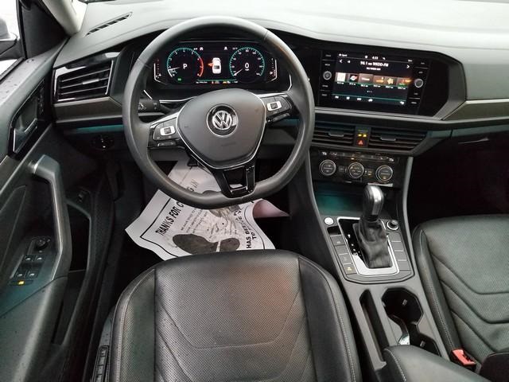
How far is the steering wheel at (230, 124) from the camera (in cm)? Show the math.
Edges: (121, 112), (315, 112)
Physical size ≈ 38.7 cm
Size in pixels = 315 - 121 = 194 px
Focal length ≈ 380 px
Distance = focal length × physical size / size in pixels = 380 × 38.7 / 194 = 75.8 cm
